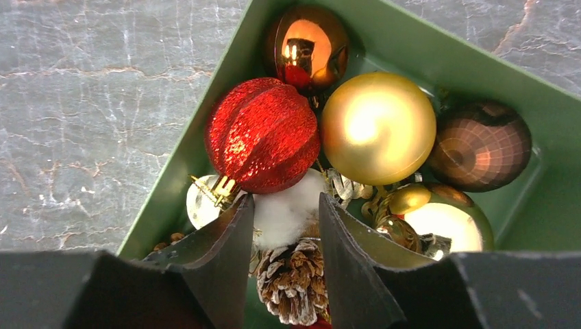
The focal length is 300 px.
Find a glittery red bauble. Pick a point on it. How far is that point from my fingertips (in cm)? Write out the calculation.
Where the fingertips would meet: pixel (286, 199), depth ≈ 14.9 cm
Glittery red bauble: pixel (263, 143), depth ≈ 12.3 cm
Forward = object depth - fingertip depth = 12.3 - 14.9 = -2.6 cm
Right of the fingertips ≈ -0.9 cm
Down from the fingertips ≈ -2.6 cm
Straight-line distance = sqrt(forward^2 + right^2 + down^2) = sqrt((-2.6)^2 + (-0.9)^2 + (-2.6)^2) = 3.8 cm
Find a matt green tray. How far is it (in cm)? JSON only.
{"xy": [402, 46], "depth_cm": 14.5}
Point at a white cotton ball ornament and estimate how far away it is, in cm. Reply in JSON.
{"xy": [285, 208], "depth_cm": 15.2}
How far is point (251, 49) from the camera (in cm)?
14.6
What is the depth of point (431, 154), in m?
0.149
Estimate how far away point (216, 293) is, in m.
0.070
